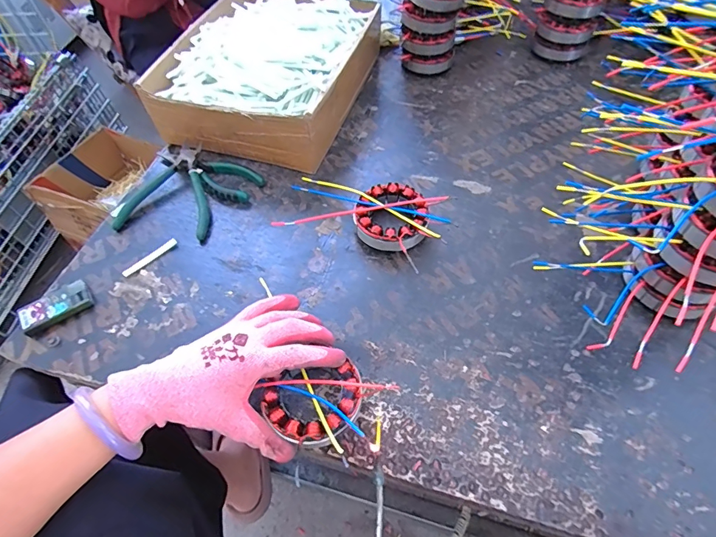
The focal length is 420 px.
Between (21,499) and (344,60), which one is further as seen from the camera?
(344,60)

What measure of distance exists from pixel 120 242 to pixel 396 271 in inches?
12.98

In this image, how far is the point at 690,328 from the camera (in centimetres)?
42.3

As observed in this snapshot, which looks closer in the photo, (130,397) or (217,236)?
(130,397)

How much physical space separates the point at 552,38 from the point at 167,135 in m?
0.612

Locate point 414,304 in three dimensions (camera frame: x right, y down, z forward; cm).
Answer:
(6.0, 3.8, 45.1)

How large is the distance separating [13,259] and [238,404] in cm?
102.1

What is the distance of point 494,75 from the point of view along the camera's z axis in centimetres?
69.2

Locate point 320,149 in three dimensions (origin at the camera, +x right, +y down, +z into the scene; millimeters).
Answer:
(-51, -162, 575)

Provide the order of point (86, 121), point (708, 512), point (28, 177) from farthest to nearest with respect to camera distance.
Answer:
1. point (86, 121)
2. point (28, 177)
3. point (708, 512)

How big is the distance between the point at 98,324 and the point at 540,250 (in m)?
0.490

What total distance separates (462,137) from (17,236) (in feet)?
3.488

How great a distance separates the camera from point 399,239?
0.464 metres

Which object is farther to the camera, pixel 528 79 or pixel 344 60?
pixel 528 79

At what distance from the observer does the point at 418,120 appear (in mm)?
631

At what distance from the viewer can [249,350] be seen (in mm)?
345

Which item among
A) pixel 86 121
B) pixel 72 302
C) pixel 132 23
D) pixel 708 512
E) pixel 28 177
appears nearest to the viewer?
pixel 708 512

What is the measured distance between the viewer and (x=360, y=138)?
61.0cm

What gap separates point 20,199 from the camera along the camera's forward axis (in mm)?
1017

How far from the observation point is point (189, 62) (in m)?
0.568

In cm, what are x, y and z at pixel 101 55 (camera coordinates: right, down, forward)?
(-62.2, -51.7, 102.8)

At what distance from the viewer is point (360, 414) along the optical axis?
0.385 m

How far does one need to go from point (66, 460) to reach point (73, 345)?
0.169 meters
